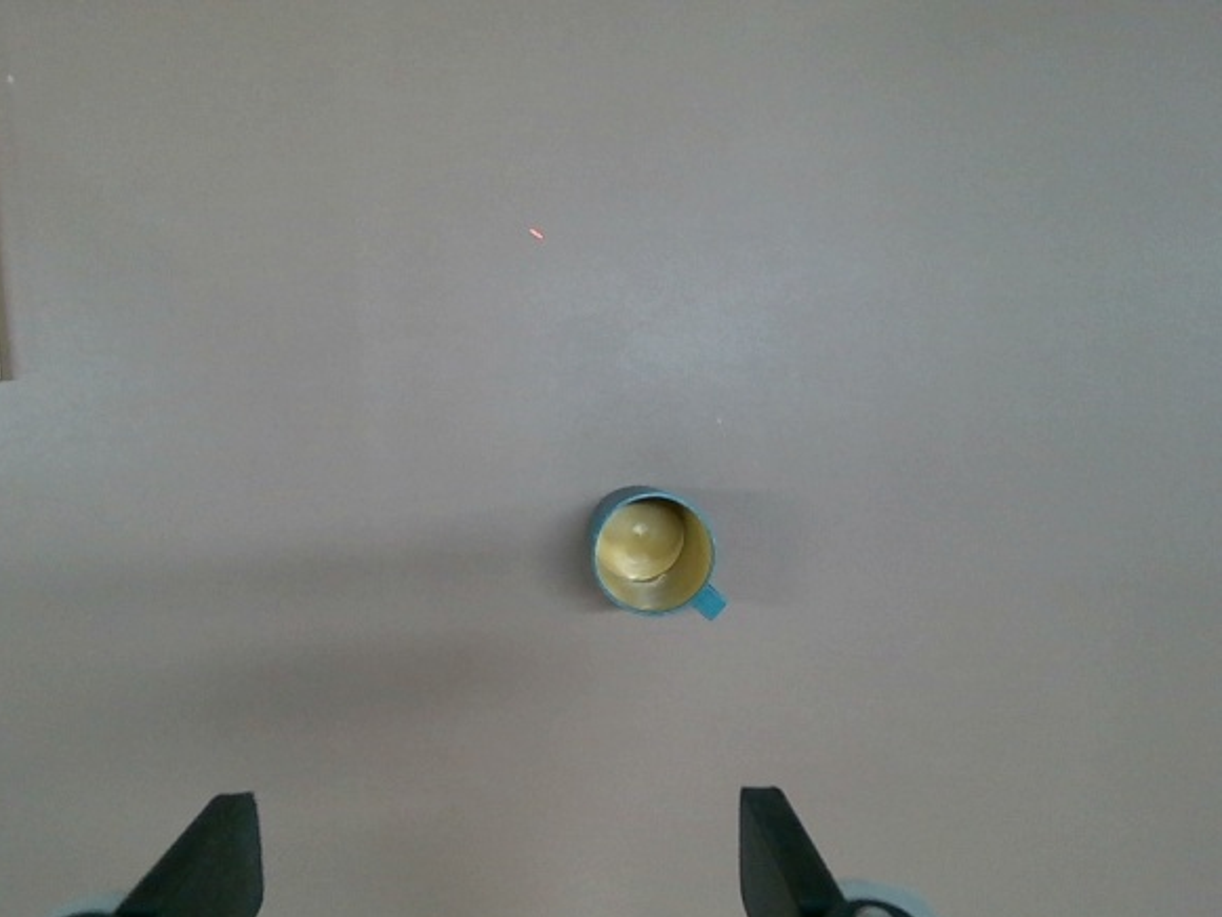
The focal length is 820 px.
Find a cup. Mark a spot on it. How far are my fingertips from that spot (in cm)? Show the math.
Where the fingertips would meet: at (500, 804), depth ≈ 16.4 cm
Cup: at (655, 545), depth ≈ 62.9 cm
Forward = object depth − fingertip depth = 62.9 − 16.4 = 46.5 cm
Right of the fingertips ≈ 8.9 cm
Down from the fingertips ≈ -3.1 cm
Straight-line distance = √(forward² + right² + down²) = √(46.5² + 8.9² + (-3.1)²) = 47.4 cm
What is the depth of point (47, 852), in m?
0.663
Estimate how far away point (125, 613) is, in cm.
64.1
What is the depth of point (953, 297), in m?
0.611
